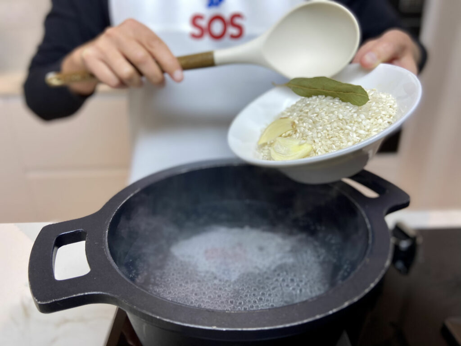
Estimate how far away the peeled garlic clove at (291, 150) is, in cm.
38.7
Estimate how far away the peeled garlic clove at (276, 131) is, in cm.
41.8
